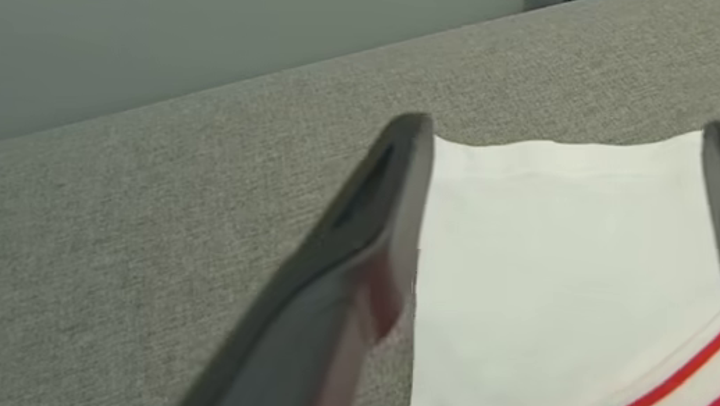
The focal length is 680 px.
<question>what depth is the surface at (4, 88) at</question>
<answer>53.1 cm.</answer>
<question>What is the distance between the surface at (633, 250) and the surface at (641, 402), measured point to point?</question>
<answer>4.6 cm.</answer>
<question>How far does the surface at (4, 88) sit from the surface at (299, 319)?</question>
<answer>51.7 cm.</answer>
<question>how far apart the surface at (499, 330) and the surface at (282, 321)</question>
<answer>12.7 cm.</answer>
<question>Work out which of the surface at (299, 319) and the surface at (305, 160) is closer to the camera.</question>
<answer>The surface at (299, 319).</answer>
